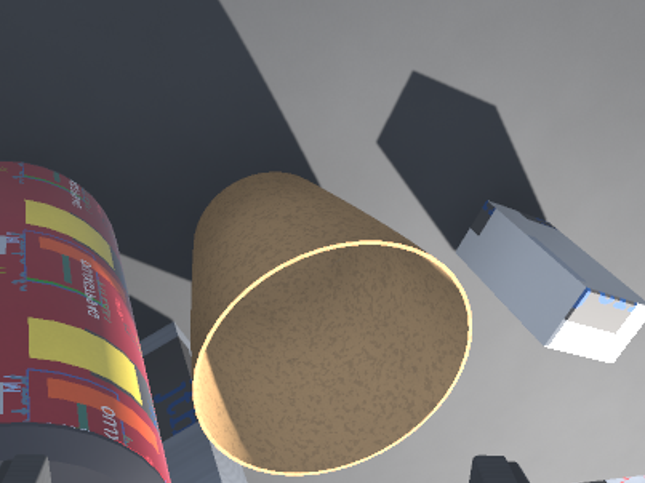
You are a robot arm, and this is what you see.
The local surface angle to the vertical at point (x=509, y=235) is 0 deg.
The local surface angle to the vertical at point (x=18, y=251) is 0 deg.
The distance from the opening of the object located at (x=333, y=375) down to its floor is 7 cm.
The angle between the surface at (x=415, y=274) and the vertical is 11 deg.
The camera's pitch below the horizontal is 54 deg.
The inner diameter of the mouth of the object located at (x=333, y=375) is 8 cm.
